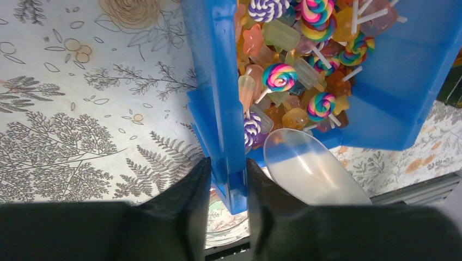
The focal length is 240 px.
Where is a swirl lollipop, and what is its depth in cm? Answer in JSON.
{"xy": [279, 73], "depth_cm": 17.9}
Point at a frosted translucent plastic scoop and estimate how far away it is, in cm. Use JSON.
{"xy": [305, 168], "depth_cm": 20.1}
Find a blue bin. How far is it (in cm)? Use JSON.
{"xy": [400, 80], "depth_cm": 17.6}
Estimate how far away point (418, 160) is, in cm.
46.7
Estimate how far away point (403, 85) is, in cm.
17.4
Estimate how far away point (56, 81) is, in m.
0.171
